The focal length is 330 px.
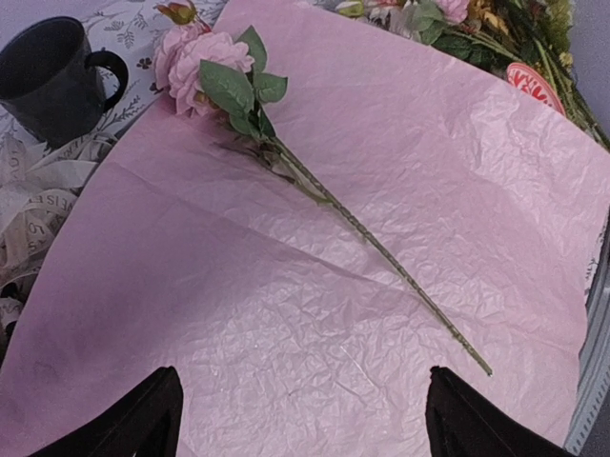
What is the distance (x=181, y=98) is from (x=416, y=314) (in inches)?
10.26

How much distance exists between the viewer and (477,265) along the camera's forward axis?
11.11 inches

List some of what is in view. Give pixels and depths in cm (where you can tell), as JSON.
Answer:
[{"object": "pink paper", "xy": [286, 286], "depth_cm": 23.6}, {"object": "dark mug", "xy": [48, 76]}]

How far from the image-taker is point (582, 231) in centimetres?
31.3

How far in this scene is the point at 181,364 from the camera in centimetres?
19.7

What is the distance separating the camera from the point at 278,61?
30.4 centimetres

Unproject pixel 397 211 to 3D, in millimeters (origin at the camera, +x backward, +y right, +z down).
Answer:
(-280, 85, -11)

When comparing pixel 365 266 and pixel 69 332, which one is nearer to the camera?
pixel 69 332

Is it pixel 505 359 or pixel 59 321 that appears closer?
pixel 59 321

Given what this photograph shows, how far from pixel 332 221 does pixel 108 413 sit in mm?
219

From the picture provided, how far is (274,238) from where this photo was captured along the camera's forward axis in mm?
245

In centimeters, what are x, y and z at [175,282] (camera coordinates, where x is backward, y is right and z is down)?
(-20.9, -8.6, 4.0)

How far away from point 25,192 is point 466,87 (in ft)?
1.416

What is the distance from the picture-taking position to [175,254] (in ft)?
0.705

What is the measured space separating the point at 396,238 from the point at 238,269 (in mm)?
136

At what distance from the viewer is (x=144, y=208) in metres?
0.218

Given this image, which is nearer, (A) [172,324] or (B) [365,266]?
(A) [172,324]

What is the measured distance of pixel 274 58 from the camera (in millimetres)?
304
